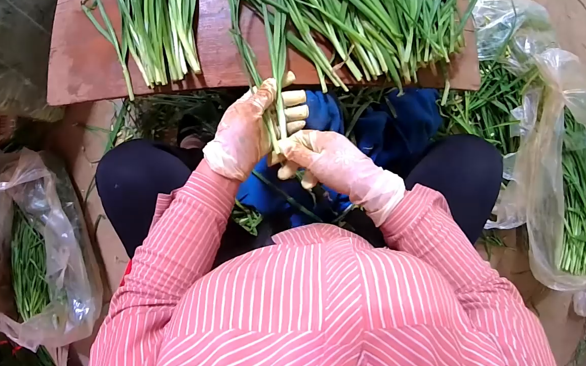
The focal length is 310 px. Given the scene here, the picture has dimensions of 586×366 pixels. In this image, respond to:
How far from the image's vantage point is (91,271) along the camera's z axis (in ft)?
2.46

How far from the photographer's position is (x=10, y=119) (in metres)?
0.74

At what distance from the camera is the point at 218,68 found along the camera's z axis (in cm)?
43.2

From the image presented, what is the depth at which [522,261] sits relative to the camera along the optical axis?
0.89 metres

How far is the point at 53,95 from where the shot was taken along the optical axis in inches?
16.09

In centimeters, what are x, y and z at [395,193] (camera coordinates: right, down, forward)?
(11.2, 1.2, 32.9)

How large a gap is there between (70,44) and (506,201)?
40.17 inches

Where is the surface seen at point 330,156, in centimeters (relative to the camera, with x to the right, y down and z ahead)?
(4.2, -2.9, 34.5)

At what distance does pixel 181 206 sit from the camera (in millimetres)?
319

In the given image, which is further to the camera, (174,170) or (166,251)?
(174,170)

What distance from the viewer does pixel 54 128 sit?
0.77 meters

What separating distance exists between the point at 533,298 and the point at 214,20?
1427 millimetres

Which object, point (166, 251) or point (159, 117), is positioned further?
point (159, 117)

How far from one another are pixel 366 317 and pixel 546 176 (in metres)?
0.72

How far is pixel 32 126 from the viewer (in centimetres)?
75.1

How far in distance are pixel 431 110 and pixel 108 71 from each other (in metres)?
0.65

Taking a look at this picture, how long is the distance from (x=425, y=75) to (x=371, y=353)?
44.1 centimetres

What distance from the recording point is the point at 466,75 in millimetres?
461

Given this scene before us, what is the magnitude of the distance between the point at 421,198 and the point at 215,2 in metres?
0.41

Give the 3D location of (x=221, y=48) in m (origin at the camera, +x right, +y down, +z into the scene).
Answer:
(-0.107, -0.201, 0.426)

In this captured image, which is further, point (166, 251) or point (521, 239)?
point (521, 239)

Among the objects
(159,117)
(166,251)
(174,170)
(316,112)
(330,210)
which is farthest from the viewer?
(159,117)

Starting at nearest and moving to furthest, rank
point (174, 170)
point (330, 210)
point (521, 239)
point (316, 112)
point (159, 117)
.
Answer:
point (174, 170) → point (316, 112) → point (330, 210) → point (159, 117) → point (521, 239)
